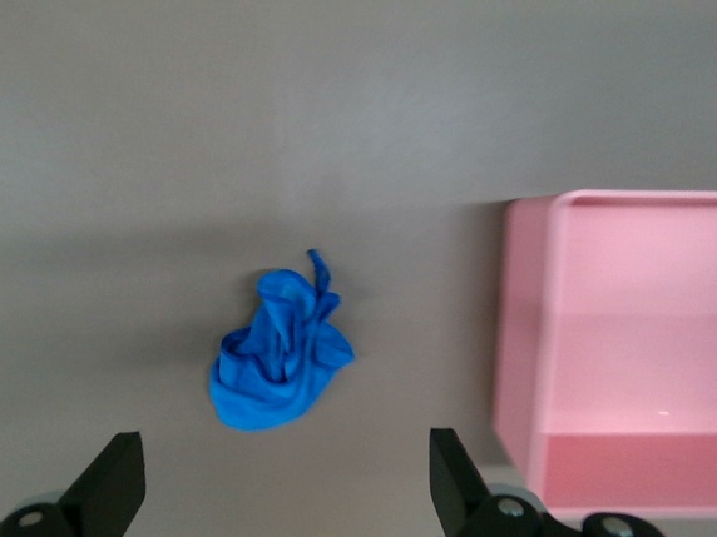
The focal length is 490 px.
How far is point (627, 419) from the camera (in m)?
0.445
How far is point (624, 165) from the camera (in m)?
0.405
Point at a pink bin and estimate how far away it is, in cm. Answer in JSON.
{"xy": [607, 392], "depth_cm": 43.9}
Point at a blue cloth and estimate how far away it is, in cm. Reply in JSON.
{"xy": [275, 363], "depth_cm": 39.1}
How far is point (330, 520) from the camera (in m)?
0.457
